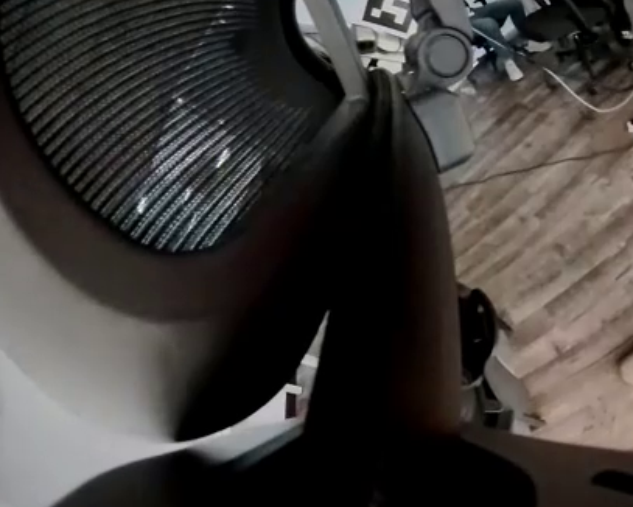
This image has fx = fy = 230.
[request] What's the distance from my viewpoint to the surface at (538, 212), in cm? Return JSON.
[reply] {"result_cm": 80.9}
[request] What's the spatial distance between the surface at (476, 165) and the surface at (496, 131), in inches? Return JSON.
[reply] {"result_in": 13.2}
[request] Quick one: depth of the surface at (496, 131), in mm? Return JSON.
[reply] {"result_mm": 1273}
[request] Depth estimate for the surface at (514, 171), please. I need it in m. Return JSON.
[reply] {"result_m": 1.023}
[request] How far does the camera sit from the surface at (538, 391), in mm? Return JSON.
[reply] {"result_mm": 525}
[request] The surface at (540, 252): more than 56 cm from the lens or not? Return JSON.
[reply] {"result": true}
